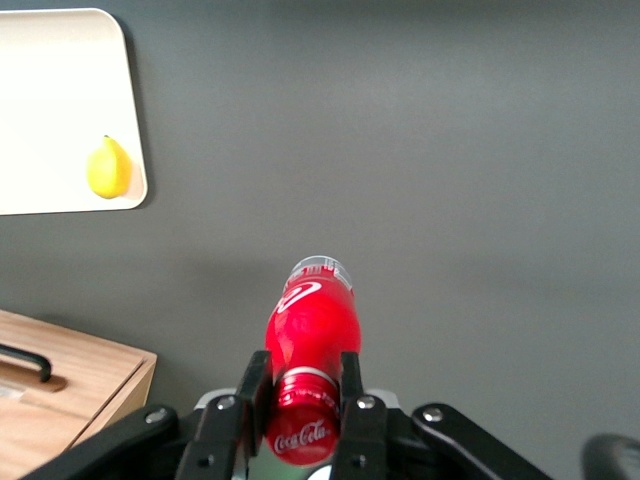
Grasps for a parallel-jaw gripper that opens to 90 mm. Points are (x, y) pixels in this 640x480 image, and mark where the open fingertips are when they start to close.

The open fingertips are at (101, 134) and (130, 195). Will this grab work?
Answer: Yes

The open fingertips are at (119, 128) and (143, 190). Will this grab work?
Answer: No

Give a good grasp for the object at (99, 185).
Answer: [[84, 166], [140, 165]]

